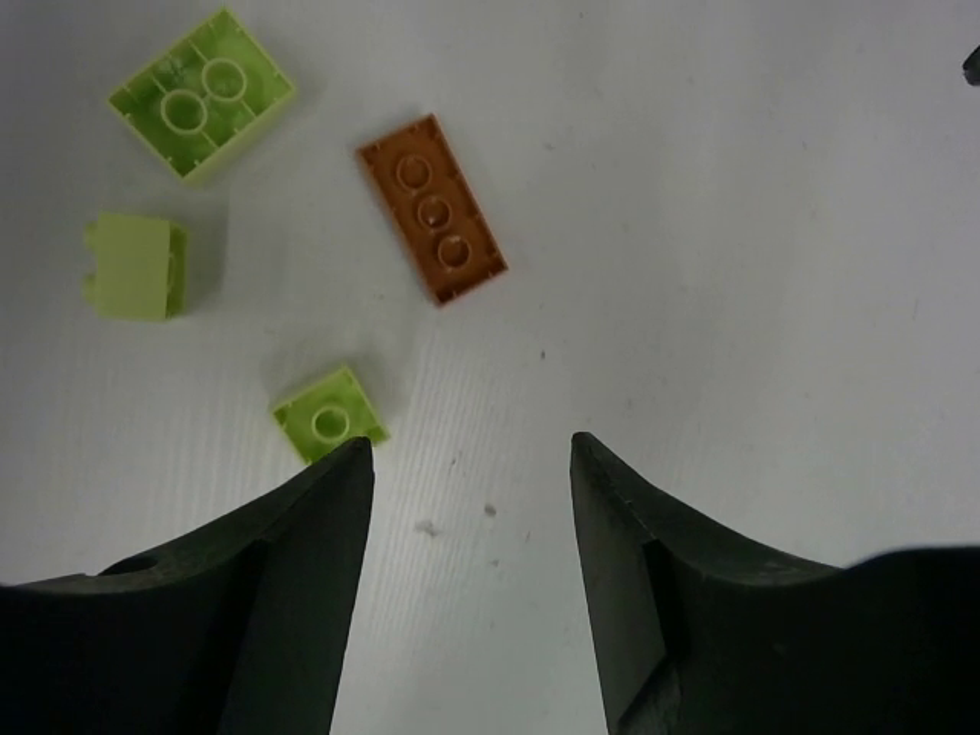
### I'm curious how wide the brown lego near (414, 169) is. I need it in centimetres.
roughly 3.0 cm

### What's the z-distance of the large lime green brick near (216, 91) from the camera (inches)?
roughly 7.5 in

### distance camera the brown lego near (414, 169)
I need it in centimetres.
roughly 22.4 cm

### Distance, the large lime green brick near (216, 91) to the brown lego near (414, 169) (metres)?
roughly 0.069 m

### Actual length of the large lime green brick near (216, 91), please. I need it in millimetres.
roughly 47 mm

